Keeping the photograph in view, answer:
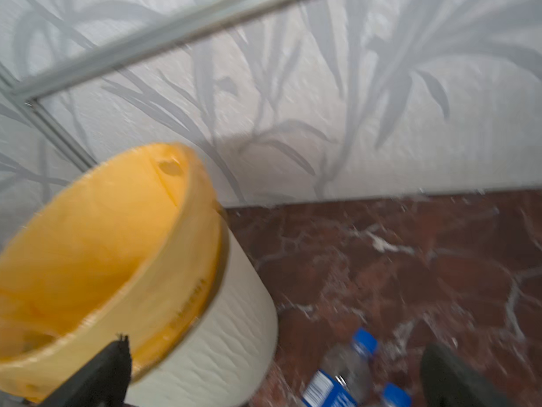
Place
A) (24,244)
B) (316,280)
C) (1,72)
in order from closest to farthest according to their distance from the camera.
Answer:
(24,244), (316,280), (1,72)

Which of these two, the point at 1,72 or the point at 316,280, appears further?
the point at 1,72

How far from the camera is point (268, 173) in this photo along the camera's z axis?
0.66 meters

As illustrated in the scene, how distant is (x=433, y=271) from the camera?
17.78 inches

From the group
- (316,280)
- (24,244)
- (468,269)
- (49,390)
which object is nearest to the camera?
(49,390)

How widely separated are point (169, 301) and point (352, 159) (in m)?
0.42

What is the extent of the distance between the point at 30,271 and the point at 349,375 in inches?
16.06

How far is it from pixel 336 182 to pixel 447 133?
0.21m

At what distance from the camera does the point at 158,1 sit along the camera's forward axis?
443mm

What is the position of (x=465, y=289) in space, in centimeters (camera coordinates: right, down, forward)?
(27.1, 11.1, 41.9)

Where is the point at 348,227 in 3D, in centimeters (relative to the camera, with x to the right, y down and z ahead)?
(14.4, 4.1, 55.7)

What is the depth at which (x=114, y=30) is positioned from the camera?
499 millimetres

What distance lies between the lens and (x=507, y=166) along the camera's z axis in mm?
487

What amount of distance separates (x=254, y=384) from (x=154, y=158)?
0.34 metres

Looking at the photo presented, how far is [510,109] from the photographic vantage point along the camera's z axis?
42.0 centimetres

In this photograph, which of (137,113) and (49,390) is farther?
(137,113)

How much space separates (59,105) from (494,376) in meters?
0.91

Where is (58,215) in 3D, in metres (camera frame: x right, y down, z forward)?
(-0.292, 0.015, 0.408)

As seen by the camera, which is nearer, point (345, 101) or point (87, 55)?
point (345, 101)

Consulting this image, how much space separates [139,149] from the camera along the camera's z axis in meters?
0.41

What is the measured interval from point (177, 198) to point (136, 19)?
11.35 inches

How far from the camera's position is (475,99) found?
425mm

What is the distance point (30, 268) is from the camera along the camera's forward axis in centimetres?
37.1
